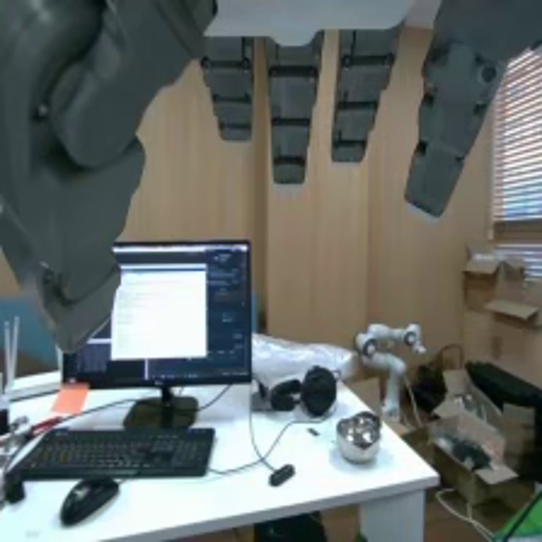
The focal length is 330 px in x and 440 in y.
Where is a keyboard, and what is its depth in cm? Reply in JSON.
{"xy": [64, 453], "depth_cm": 80.5}
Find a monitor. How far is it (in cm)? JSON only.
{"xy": [182, 315], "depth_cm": 99.6}
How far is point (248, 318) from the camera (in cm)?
101.4
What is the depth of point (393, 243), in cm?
300.4
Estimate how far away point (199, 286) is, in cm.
100.8
